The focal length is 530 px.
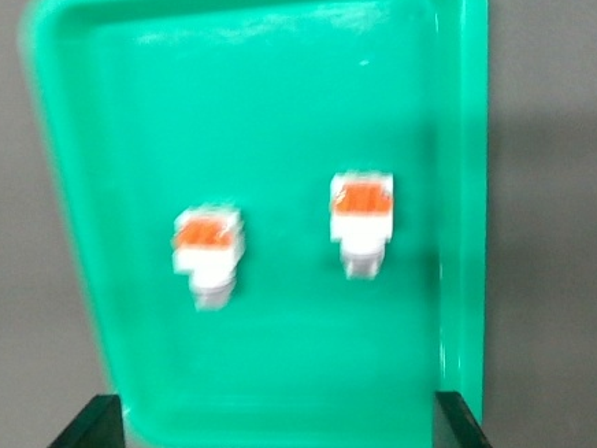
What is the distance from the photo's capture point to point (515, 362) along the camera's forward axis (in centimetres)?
37.1

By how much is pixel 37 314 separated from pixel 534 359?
377 millimetres

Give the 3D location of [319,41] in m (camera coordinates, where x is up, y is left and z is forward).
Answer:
(0.110, -0.013, 0.320)

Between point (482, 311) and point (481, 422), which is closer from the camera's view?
point (482, 311)

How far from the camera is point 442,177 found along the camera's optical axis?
0.330m

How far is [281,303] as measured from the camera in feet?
1.258

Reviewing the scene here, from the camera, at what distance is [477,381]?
13.74 inches

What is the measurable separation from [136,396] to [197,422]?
0.168 feet

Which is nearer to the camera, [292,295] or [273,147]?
[273,147]

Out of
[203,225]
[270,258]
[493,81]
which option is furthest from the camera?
[270,258]

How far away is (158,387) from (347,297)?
16.8cm

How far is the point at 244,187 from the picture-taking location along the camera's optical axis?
0.359 m

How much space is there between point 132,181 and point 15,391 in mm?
227

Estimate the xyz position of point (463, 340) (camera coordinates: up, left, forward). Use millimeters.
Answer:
(-75, -107, 340)

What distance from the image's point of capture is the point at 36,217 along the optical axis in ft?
1.285

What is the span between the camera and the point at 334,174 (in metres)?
0.346

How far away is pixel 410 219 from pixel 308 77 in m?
0.112

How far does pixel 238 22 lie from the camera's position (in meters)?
0.324

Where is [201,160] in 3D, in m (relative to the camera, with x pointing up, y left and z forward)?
(0.042, 0.064, 0.357)

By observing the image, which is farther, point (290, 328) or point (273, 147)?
point (290, 328)

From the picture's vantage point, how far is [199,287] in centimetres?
35.0

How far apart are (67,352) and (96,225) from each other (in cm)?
13.5

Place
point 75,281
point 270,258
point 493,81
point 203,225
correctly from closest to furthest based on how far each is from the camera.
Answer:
1. point 493,81
2. point 203,225
3. point 270,258
4. point 75,281
